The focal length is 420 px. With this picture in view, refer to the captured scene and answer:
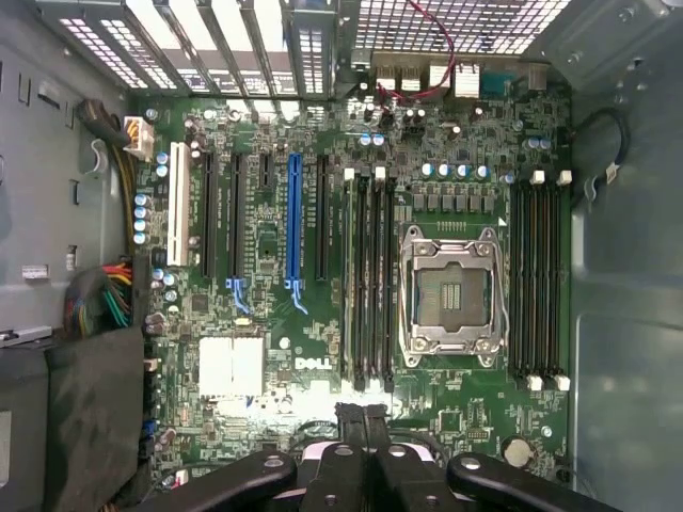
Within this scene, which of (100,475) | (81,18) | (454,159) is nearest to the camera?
(81,18)

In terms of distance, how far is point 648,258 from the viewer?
0.799 ft

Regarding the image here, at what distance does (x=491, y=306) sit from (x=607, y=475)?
0.131 meters

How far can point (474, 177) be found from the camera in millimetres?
314

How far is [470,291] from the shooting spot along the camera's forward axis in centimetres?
31.0

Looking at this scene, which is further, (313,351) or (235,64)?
(313,351)

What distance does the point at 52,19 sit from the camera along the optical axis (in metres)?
0.212

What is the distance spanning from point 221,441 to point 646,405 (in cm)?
27.6

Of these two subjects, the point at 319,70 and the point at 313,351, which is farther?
the point at 313,351

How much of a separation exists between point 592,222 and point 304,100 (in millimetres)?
227

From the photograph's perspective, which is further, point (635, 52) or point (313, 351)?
point (313, 351)

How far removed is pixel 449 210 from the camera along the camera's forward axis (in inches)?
12.34

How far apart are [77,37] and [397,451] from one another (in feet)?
0.867

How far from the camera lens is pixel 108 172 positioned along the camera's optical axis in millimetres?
281

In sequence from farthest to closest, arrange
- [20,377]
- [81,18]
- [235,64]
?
[235,64] > [81,18] > [20,377]

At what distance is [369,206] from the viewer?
0.310 m

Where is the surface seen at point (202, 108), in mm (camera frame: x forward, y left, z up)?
(309, 102, 113)

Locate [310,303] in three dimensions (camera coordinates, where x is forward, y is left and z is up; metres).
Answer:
(0.308, 0.022, -0.031)

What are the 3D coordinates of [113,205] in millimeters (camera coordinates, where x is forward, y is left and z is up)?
(290, 158, 39)

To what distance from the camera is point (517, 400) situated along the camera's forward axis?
313 mm

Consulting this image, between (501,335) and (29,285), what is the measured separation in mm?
297

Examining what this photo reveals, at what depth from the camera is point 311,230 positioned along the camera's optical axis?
1.016 ft

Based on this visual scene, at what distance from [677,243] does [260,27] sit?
9.82 inches
